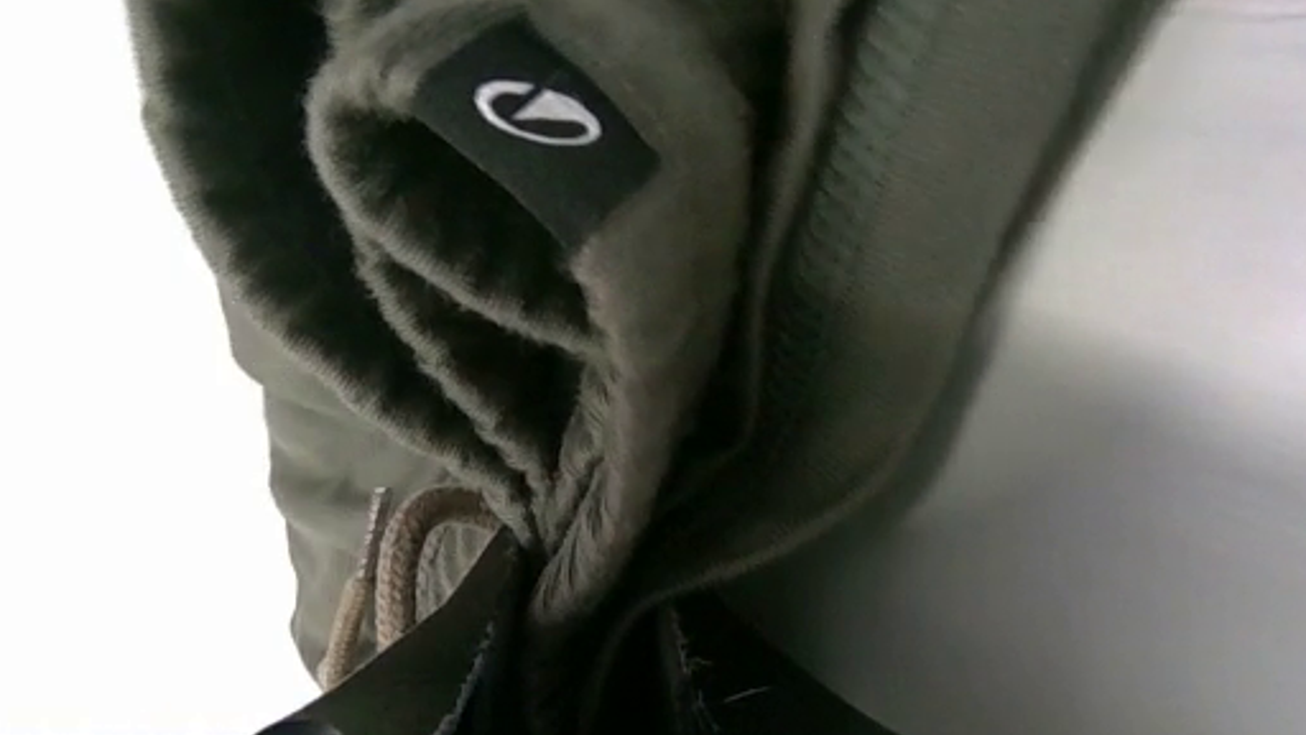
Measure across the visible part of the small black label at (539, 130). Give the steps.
Real size ≈ 2.4 cm
Opposite edges: (455, 55), (619, 201)
Size in the image = √((619 − 455)² + (201 − 55)²) = 220 px
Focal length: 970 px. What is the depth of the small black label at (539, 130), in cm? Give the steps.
Depth = focal length × real size ÷ size in the image = 970 × 2.4 ÷ 220 = 10.6 cm
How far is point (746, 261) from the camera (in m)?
0.12
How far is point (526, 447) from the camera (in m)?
0.13
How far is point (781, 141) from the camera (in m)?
0.11
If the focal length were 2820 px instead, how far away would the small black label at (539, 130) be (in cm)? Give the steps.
Depth = focal length × real size ÷ size in the image = 2820 × 2.4 ÷ 220 = 30.8 cm
